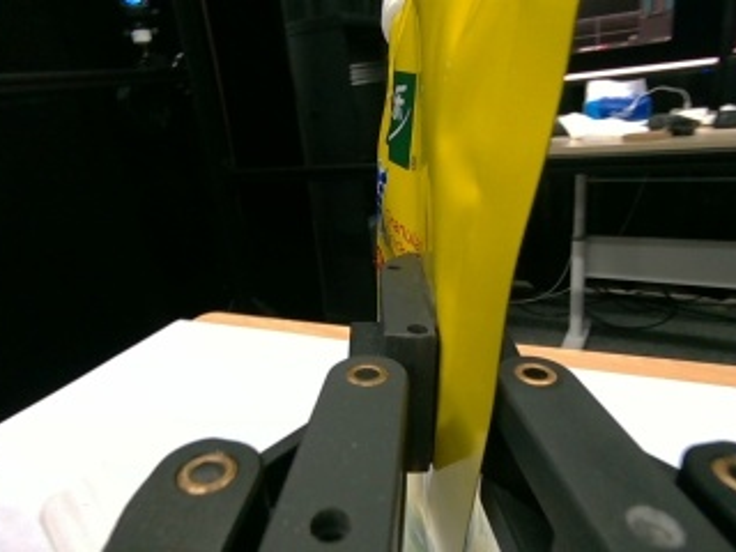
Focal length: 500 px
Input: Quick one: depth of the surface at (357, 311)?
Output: 1.75 m
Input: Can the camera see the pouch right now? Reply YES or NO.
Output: YES
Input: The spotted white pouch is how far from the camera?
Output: I can't spot any spotted white pouch.
